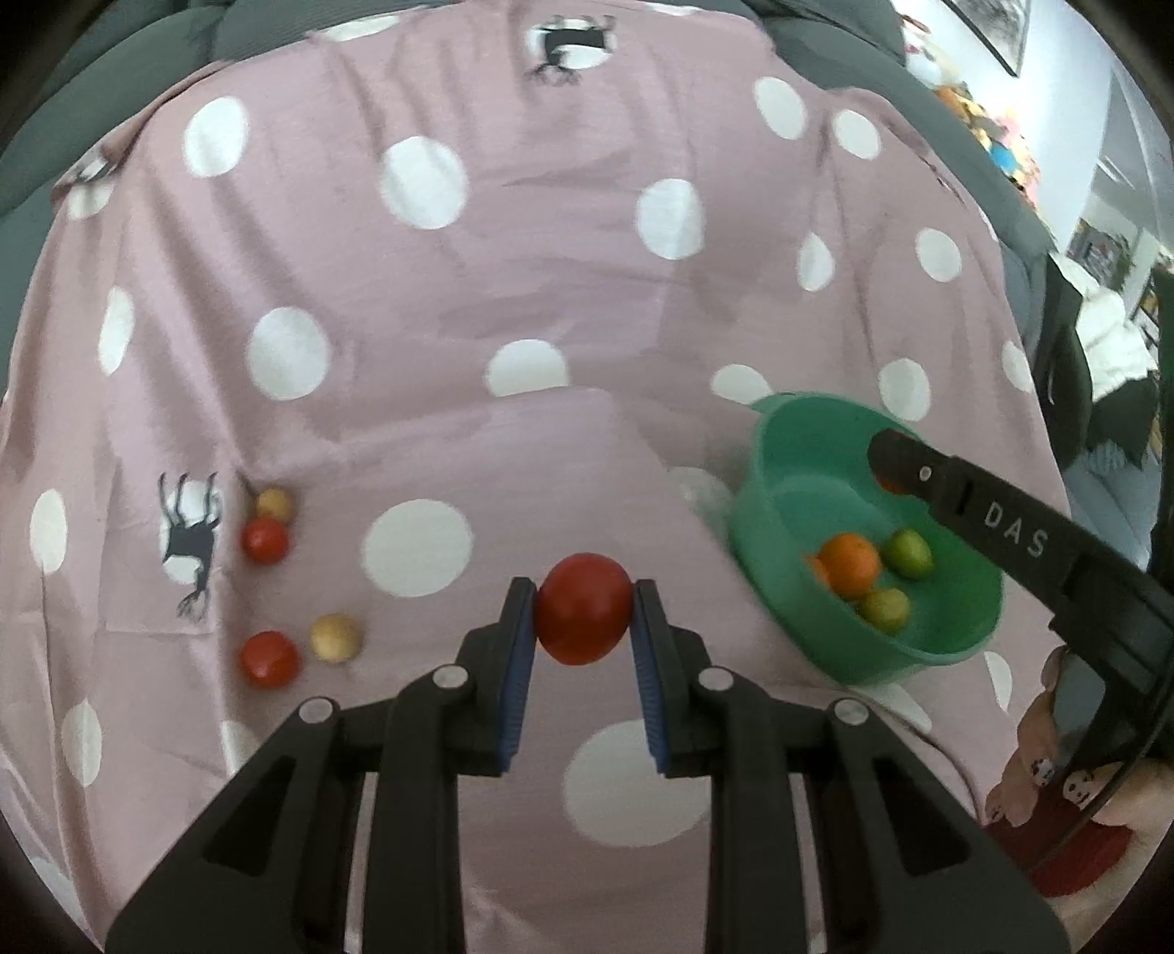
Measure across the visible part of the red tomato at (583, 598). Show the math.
Real span: about 3.0 cm
Opposite edges: (583, 553), (583, 665)
Apparent span = 665 - 553 = 112 px
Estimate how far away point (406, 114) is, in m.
0.219
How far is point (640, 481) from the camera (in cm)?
28.4
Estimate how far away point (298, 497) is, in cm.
26.1
